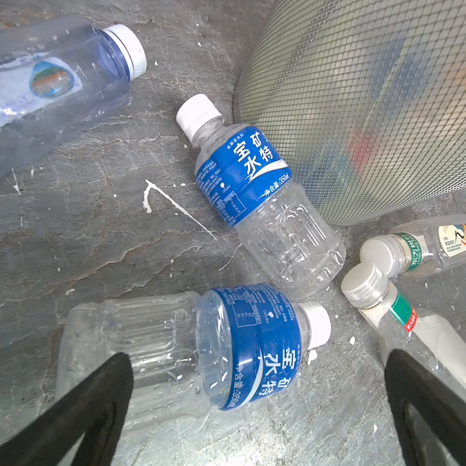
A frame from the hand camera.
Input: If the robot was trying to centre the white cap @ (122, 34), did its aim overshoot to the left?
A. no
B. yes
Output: A
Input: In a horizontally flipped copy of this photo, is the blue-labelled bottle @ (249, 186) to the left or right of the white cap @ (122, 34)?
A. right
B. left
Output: B
